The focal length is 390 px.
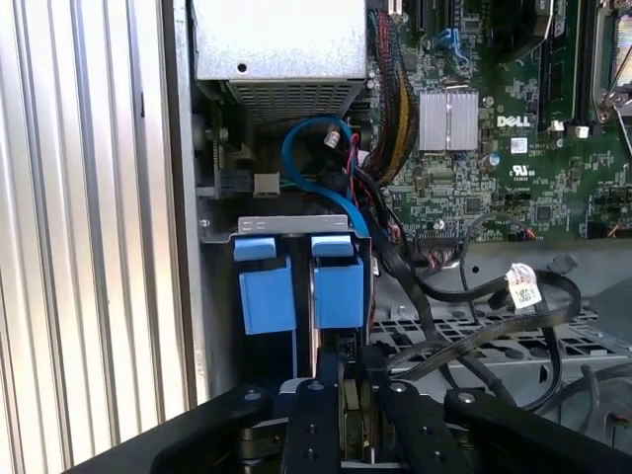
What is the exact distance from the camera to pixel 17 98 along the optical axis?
292 mm

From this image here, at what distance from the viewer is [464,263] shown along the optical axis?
31.9 centimetres

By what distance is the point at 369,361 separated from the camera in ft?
0.467

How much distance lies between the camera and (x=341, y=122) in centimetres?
20.1

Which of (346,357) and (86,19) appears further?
(86,19)

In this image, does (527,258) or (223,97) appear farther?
(527,258)

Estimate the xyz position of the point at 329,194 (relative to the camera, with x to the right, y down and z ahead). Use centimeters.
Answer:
(0.7, -2.5, 20.8)

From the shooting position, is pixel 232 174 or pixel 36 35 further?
pixel 36 35

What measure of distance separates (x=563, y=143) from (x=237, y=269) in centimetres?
27.6

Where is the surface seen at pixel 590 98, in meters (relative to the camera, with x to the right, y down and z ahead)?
(0.206, -0.108, 0.290)

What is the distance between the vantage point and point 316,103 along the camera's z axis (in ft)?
0.583

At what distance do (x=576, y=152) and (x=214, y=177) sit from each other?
0.282 m

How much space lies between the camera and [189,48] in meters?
0.136

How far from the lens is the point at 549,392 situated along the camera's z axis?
0.737ft

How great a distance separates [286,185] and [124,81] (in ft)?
0.592

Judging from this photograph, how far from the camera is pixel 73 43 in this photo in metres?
0.291

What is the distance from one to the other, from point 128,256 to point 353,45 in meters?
0.251

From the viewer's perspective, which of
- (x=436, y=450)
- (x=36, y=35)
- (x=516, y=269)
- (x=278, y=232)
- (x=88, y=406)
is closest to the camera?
(x=436, y=450)

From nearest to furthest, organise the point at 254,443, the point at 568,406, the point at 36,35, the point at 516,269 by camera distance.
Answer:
the point at 254,443 → the point at 516,269 → the point at 568,406 → the point at 36,35

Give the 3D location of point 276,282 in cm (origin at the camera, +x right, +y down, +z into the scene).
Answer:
(-1.6, 1.7, 16.0)

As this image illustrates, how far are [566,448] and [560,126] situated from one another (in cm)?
26.3

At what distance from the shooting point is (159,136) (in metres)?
0.304

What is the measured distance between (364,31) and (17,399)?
378 mm
